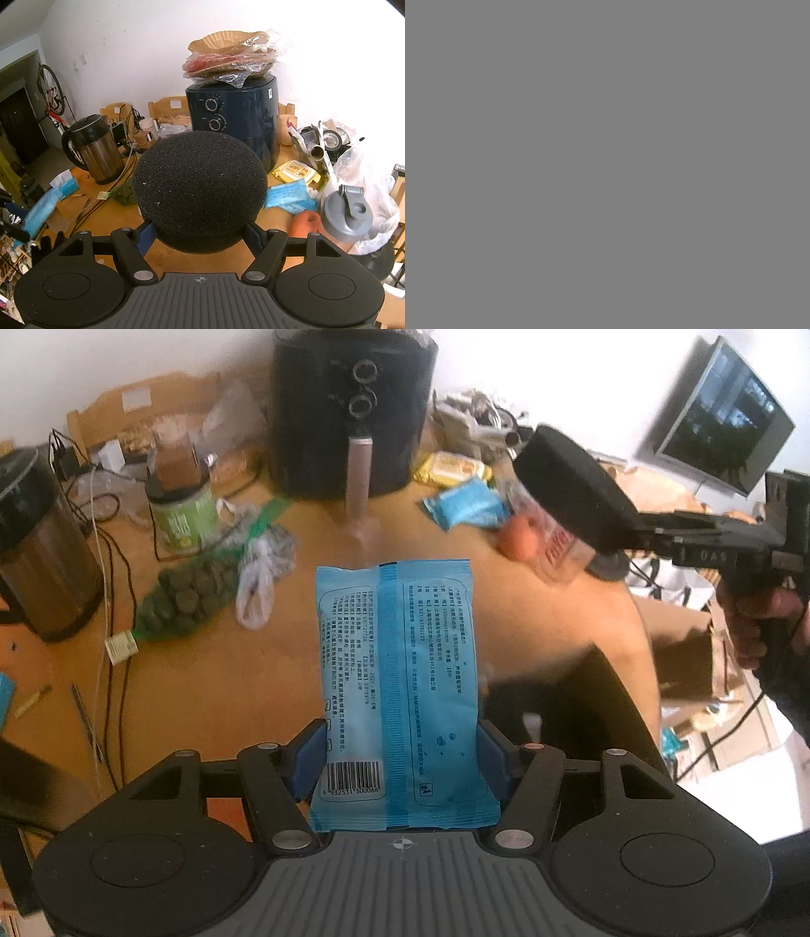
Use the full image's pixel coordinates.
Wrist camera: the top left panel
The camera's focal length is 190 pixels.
<question>From where the camera stands, is the yellow packet at (296, 172) or the round black foam sponge at (200, 190) closer?</question>
<answer>The round black foam sponge</answer>
<question>Is the spot at (71, 81) less than 100 in from the camera?</question>
<answer>Yes</answer>
<question>Which is closer to where the photo was taken from, the spot at (131, 38) or the grey-lidded bottle at (347, 215)?</question>
<answer>The grey-lidded bottle at (347, 215)</answer>
<question>Which sits closer to the camera, the spot at (244, 68) or the spot at (343, 242), in this frame?</question>
<answer>The spot at (343, 242)</answer>
<question>How distant is the round black foam sponge at (200, 190) from the grey-lidded bottle at (347, 215) in inches?</question>
<answer>8.4 in</answer>
<question>is the camera less than 1.6 in away from the spot at (132, 247)</question>
<answer>No</answer>
<question>distance camera the spot at (61, 74)
[inches]</question>
<answer>60.4 in</answer>
<question>please estimate depth for the spot at (142, 323)
[inches]</question>
<answer>1.4 in</answer>
